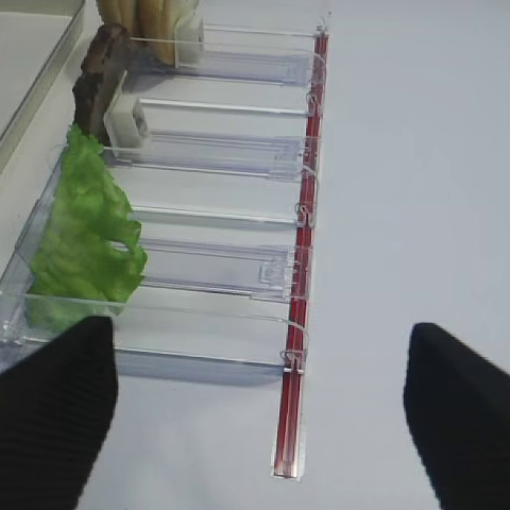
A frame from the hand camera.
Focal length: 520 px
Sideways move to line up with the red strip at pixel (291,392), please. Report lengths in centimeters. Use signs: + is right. 1.4
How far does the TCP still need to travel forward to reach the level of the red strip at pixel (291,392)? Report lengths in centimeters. 13.4
